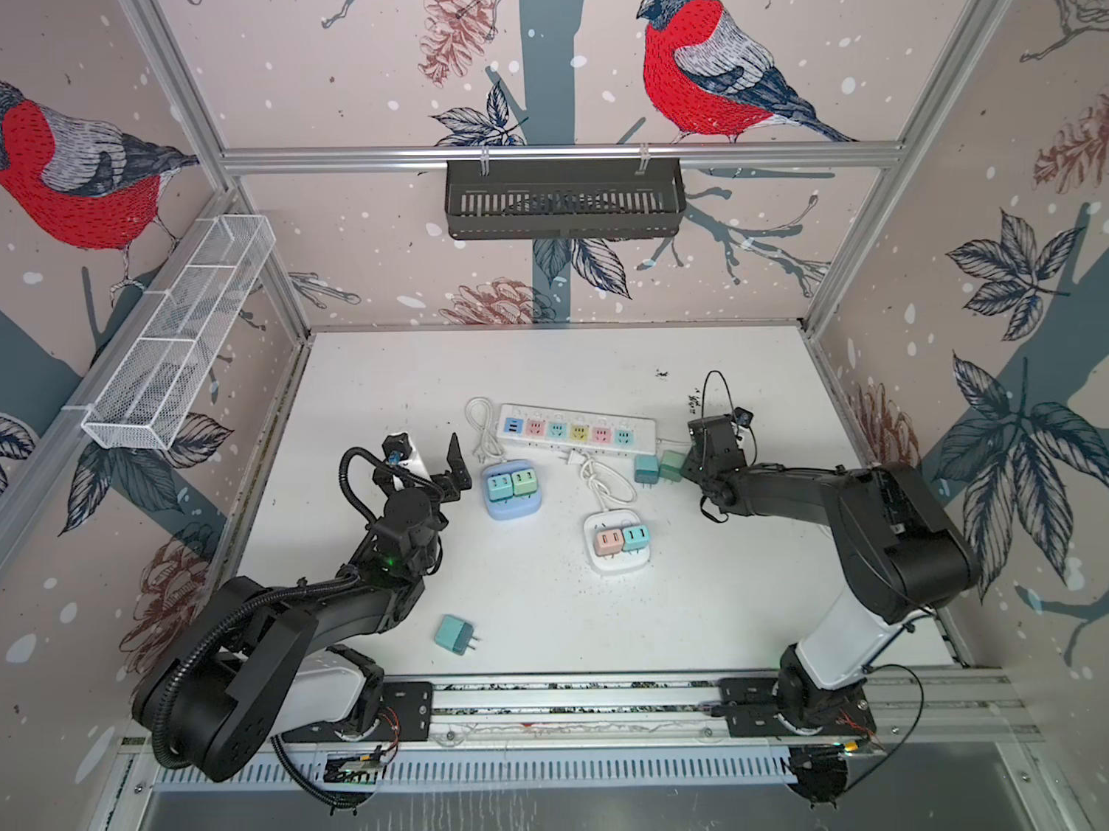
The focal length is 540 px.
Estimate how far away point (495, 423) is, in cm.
104.1
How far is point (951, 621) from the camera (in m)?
0.870
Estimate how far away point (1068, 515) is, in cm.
65.9
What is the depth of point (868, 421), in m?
1.074
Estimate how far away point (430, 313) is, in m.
1.258
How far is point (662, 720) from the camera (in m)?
0.741
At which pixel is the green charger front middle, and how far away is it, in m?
(522, 482), 0.904 m
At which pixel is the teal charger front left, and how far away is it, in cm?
(499, 486), 89.4 cm
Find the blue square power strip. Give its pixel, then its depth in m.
(524, 507), 0.931 m
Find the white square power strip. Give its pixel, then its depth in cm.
(616, 539), 83.2 cm
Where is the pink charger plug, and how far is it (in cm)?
(608, 543), 83.0 cm
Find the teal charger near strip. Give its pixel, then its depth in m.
(647, 470), 0.970 m
